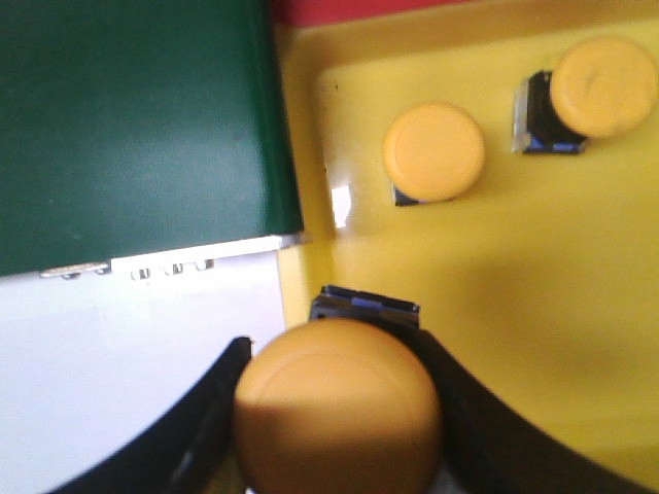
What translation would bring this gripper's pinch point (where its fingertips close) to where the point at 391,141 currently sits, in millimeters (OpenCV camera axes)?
(22, -67, 74)

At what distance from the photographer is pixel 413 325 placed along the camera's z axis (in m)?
0.112

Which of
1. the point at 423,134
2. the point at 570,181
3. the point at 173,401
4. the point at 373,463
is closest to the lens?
the point at 373,463

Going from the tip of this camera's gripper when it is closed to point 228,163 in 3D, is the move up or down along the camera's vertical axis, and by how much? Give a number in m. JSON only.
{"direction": "up", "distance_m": 0.061}

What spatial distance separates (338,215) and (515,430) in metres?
0.198

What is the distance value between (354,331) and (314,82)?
20.1cm

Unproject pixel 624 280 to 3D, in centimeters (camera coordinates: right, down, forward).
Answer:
(14.9, 2.3, 25.5)

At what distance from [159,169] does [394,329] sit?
0.137 m

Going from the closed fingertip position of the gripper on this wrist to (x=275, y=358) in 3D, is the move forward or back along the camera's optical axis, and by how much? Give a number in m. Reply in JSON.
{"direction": "back", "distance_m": 0.029}

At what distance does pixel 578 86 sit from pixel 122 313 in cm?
24.7

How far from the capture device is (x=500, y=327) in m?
0.262

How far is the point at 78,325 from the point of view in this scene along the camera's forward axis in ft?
0.938

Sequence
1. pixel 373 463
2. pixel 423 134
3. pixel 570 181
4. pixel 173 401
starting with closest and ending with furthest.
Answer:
1. pixel 373 463
2. pixel 423 134
3. pixel 570 181
4. pixel 173 401

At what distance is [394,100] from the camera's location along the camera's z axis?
0.866 feet

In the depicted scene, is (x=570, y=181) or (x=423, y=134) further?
(x=570, y=181)

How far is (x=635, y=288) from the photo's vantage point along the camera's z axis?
0.836 feet

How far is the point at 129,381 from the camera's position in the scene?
284 millimetres

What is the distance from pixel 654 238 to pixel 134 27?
0.850 feet

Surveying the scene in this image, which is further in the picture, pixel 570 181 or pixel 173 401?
pixel 173 401

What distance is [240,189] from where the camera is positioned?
203mm

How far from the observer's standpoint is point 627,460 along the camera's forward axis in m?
0.258

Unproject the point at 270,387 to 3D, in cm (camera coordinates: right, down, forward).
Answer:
(-0.9, 2.6, 8.5)

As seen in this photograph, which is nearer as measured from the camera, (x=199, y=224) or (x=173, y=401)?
(x=199, y=224)

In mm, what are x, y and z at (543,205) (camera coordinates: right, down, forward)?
(109, -15, 258)

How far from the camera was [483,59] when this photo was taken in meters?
0.260

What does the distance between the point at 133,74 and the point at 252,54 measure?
50 mm

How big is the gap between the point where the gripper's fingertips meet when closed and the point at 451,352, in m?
0.163
